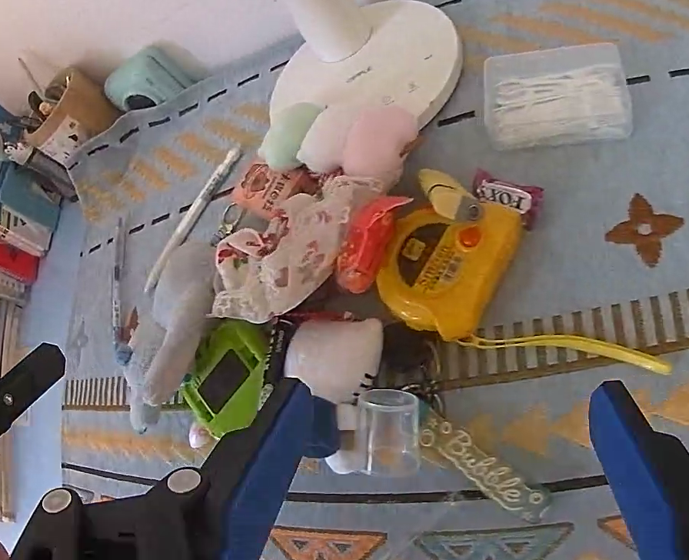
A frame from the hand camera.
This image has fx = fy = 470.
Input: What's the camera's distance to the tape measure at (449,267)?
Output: 232 mm or so.
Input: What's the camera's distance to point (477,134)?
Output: 282 mm or so.
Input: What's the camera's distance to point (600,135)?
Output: 232 mm or so.
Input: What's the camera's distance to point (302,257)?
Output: 245 mm or so.
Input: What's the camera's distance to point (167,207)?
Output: 422 mm or so.
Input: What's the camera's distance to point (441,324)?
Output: 227 mm or so.
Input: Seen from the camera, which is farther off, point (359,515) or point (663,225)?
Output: Point (359,515) sits farther back.
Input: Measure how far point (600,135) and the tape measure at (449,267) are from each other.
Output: Estimated: 119 mm.
